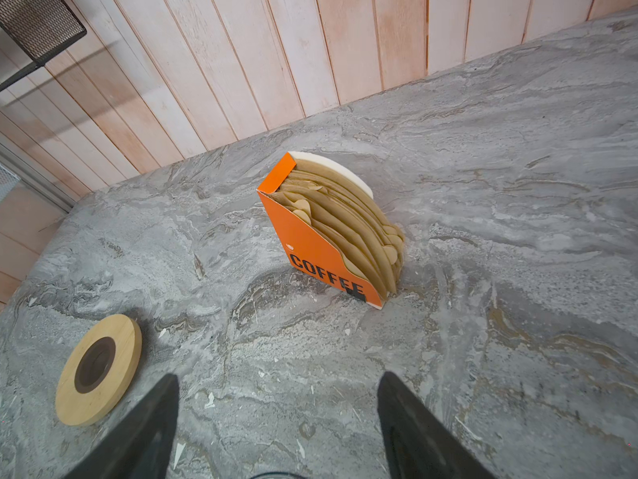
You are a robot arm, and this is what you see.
Please verify whether the lens is less than 14 centimeters from the orange stand located at (311, 248). Write 1 for yes and 0 for no.
Answer:
0
How far away from the viewer does the coffee filter located at (344, 220) sit?
Answer:
around 24.4 centimeters
In terms of distance to the camera, which is greater: the surface at (467, 448) or the surface at (331, 309)?
Answer:
the surface at (331, 309)
Estimate how far from the lens the surface at (582, 411) is.
Answer:
around 20.3 centimeters
Range to the surface at (574, 224)?
Answer:
around 27.0 centimeters
